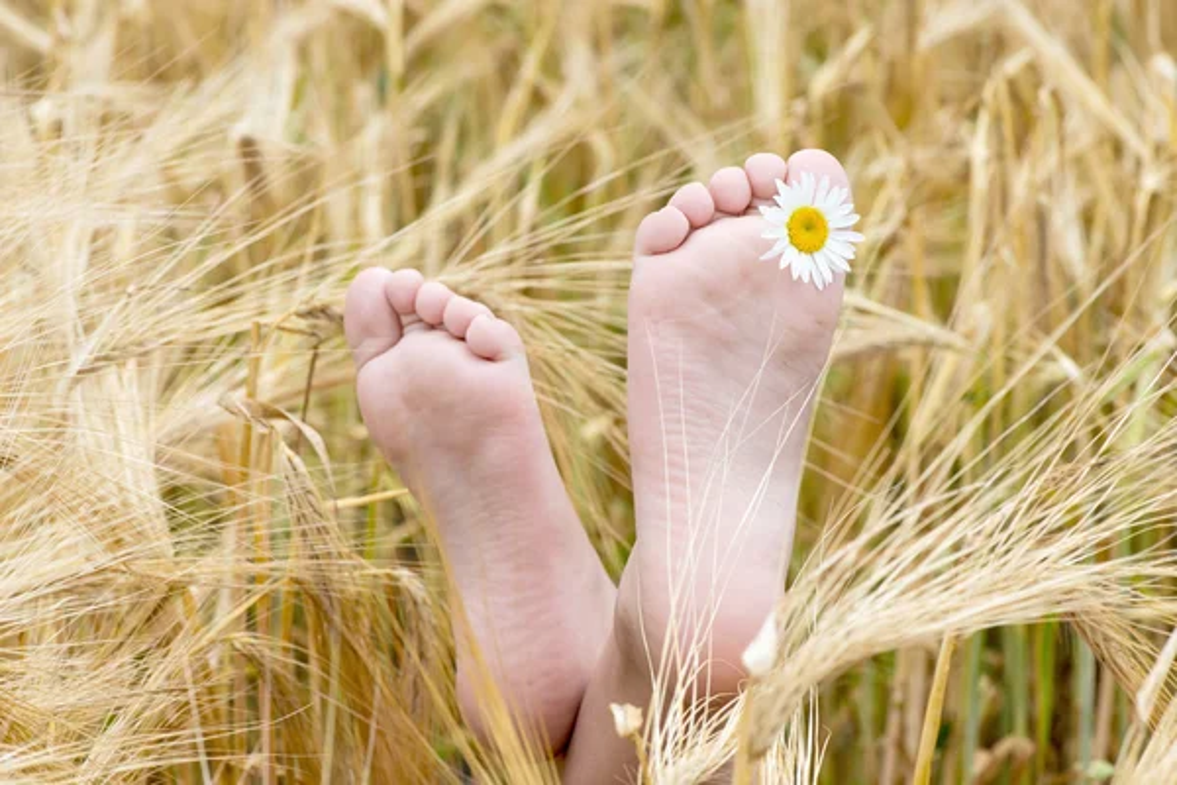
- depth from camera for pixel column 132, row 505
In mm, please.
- 788 millimeters from the camera.
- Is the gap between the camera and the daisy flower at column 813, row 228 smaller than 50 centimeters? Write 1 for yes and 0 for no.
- 0
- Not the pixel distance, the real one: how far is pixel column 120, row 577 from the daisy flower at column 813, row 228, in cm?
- About 27.5 centimeters.
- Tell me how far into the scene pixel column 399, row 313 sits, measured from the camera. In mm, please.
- Maybe 847 millimeters.
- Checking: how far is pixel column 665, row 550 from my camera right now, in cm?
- Close to 78.1 centimeters.
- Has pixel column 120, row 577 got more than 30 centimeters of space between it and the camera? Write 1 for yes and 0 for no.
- 1
